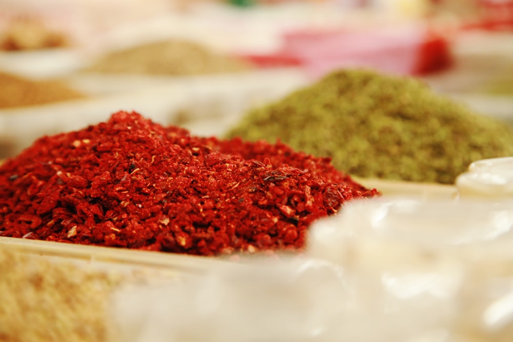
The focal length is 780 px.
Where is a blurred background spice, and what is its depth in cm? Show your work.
Location: (167, 59)
Endpoints: (85, 68), (249, 64)
Size in the image = sqrt((249 - 85)^2 + (68 - 64)^2) = 164 px
Physical size ≈ 30.0 cm
Depth = focal length * physical size / size in the image = 780 * 30.0 / 164 = 142.7 cm
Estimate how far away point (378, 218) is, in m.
0.712
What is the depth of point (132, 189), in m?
0.774
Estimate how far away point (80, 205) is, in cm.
77.4
